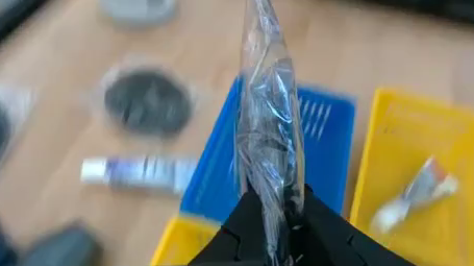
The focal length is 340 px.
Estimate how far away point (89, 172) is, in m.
0.297
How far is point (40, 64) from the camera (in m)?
0.387
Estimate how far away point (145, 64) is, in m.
0.397
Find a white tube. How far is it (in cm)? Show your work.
Position in the image: (138, 171)
Endpoints: (137, 188), (138, 158)
Span in pixels = √((138 - 137)² + (188 - 158)²) = 30 px
Physical span ≈ 2.7 cm
Depth = focal length · physical span / span in pixels = 340 · 2.7 / 30 = 30.6 cm
